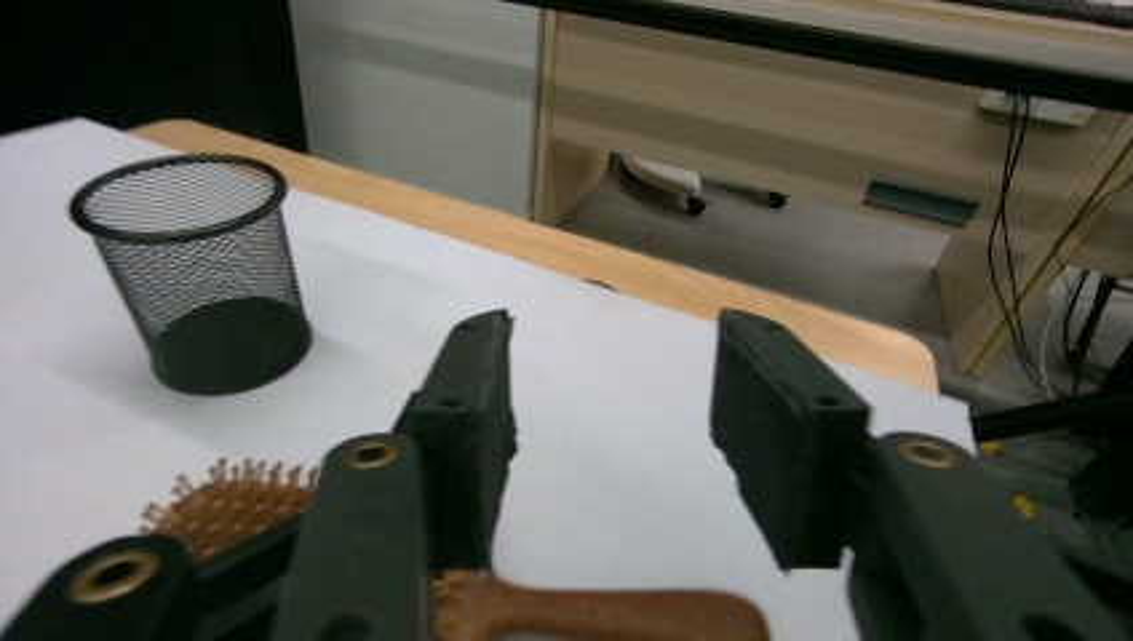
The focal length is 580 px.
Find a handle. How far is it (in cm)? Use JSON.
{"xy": [602, 612], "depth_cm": 21.7}
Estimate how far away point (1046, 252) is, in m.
1.199
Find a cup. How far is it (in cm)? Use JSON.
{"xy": [201, 273], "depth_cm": 26.5}
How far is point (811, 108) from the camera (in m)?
1.248
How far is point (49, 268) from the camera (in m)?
0.379
